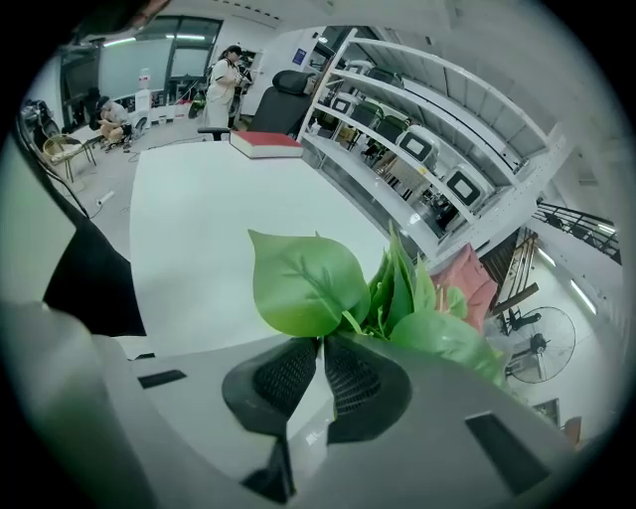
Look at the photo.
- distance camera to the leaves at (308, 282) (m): 0.090
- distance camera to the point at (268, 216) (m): 0.327
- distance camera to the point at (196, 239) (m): 0.220
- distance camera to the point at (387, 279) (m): 0.118
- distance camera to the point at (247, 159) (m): 0.430
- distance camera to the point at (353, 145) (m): 4.366
